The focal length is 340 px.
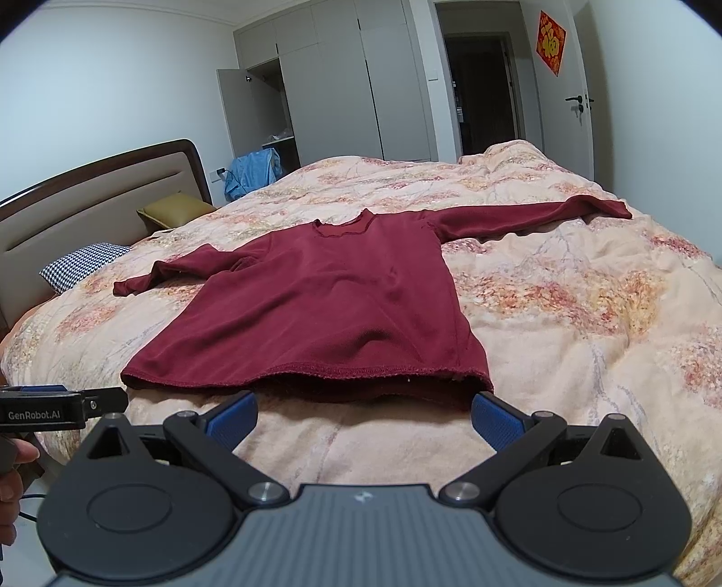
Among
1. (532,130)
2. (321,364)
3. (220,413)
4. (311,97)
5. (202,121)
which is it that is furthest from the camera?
(532,130)

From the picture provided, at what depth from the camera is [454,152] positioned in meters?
2.63

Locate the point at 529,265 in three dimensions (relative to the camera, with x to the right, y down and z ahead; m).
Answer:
(0.213, -0.064, 0.395)

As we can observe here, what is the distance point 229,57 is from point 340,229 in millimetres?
3221

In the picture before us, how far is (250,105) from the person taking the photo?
2.81 metres

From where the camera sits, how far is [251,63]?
100.03 inches

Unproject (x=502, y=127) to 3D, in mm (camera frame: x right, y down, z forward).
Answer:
(1750, -2400, 3545)

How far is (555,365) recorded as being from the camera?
239mm

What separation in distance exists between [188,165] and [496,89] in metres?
3.67

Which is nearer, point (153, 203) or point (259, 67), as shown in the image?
point (153, 203)

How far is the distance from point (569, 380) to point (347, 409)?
6.90 inches

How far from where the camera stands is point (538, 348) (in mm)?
262

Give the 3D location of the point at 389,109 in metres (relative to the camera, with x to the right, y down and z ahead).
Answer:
(0.215, -1.807, 2.545)

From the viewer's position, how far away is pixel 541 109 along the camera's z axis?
2.19m

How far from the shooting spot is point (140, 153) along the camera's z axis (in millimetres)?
1591

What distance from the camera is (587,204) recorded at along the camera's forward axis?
503mm

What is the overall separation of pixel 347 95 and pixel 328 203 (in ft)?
7.27

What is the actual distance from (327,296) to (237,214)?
99.1cm

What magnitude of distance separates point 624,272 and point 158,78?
2984 millimetres

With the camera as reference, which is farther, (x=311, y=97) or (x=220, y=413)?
(x=311, y=97)

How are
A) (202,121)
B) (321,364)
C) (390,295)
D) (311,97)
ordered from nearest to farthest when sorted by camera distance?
(321,364)
(390,295)
(202,121)
(311,97)

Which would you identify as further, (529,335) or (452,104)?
(452,104)

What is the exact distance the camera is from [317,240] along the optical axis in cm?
59.5
